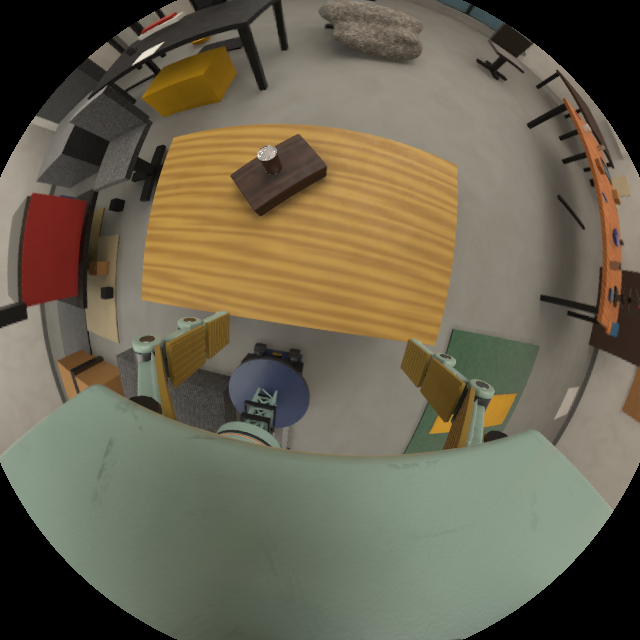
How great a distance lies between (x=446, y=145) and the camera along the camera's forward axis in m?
1.023

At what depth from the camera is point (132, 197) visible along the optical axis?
1.081 metres

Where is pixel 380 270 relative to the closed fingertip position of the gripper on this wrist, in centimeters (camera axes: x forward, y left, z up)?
(50.7, -21.4, 19.4)

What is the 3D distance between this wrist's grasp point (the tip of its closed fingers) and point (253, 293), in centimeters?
58.5

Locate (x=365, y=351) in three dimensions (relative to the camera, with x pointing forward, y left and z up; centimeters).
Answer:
(136.3, -30.1, -20.8)

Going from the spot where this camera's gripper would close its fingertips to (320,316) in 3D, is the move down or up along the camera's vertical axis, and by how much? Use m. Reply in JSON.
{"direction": "up", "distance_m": 0.033}

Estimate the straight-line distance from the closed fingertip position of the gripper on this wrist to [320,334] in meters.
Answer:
1.140

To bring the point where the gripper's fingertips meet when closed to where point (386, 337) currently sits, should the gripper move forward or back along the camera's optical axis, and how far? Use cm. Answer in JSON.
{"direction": "forward", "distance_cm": 55.9}

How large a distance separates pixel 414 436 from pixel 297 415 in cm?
110.5

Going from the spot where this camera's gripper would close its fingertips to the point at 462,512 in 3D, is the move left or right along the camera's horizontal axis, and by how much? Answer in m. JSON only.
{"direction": "right", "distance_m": 0.022}

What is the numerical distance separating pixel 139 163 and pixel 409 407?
2767 mm

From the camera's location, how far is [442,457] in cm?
2.8

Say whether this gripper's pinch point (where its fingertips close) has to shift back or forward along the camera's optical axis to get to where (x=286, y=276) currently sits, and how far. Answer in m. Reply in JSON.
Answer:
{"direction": "forward", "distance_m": 0.511}

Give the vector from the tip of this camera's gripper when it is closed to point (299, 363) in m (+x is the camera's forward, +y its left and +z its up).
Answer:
(1.067, 0.124, -0.244)

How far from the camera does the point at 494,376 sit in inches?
55.41

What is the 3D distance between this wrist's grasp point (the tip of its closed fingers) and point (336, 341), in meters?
1.159

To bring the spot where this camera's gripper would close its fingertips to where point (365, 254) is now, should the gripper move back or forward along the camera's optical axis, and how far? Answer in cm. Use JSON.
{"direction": "forward", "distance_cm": 49.5}

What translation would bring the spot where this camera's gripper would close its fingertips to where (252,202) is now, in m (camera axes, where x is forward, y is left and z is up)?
(0.380, 0.214, 0.396)

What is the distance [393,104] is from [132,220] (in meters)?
2.309

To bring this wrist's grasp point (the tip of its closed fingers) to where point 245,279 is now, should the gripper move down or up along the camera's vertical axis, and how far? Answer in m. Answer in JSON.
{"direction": "up", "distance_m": 0.165}
